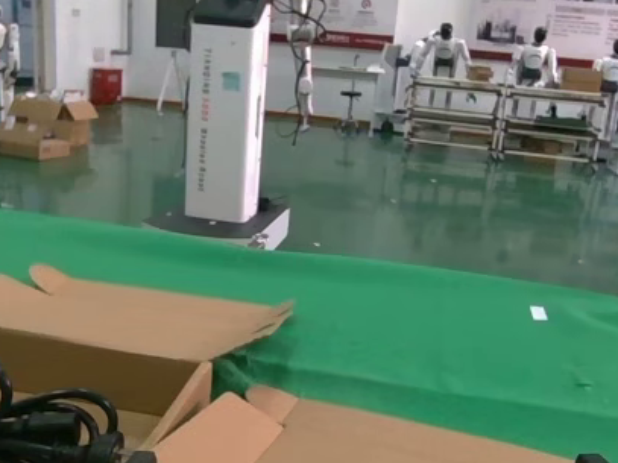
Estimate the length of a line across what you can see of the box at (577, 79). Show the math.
Actual span ≈ 34.5 cm
Endpoints: (562, 78), (600, 81)
Span in pixels = √((600 - 562)² + (81 - 78)²) = 38 px
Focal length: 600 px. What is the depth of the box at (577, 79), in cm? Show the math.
Depth = focal length · actual span / span in pixels = 600 · 34.5 / 38 = 544.7 cm
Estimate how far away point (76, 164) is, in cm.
453.2
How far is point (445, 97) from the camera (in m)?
6.040
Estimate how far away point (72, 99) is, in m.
5.122
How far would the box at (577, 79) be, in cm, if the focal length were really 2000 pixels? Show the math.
Depth = focal length · actual span / span in pixels = 2000 · 34.5 / 38 = 1815.8 cm
